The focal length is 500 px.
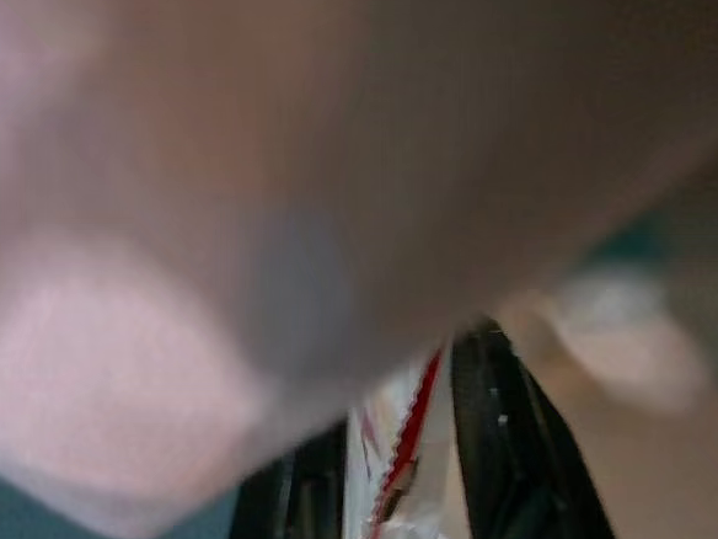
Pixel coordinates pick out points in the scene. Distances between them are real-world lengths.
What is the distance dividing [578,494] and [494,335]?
2.4 centimetres

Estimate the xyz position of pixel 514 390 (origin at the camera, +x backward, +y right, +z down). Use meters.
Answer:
(-0.069, 0.022, 0.017)

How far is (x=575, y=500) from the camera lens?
0.07 meters

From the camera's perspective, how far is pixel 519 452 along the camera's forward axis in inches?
2.83

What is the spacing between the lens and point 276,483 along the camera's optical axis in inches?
2.74

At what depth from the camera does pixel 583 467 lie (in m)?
0.07

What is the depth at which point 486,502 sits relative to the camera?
0.08 meters

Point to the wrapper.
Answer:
[396, 467]

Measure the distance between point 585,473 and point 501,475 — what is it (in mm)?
12

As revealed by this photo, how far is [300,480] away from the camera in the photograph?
0.07m

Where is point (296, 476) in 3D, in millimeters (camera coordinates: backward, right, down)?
(-73, -9, 30)

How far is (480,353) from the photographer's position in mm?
86

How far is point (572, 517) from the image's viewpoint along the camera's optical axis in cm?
6.5
